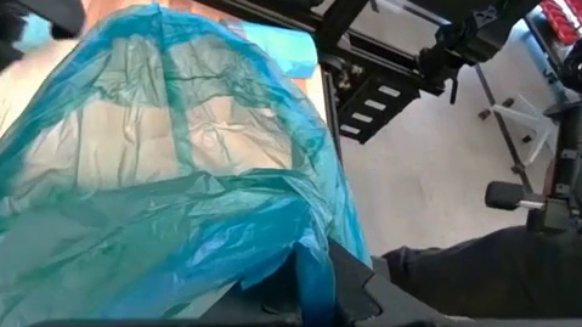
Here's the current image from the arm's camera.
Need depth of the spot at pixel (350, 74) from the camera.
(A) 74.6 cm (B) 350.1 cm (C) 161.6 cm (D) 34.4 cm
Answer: A
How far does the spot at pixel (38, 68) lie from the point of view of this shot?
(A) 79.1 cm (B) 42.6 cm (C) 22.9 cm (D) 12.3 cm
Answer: B
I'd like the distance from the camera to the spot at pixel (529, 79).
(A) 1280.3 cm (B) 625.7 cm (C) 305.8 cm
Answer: C
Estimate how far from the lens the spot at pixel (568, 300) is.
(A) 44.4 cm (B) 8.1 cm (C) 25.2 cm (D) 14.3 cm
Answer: A
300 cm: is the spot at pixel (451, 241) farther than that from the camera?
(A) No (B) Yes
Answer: A
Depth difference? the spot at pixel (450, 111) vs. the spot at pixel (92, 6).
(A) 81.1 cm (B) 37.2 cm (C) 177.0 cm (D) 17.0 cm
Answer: C
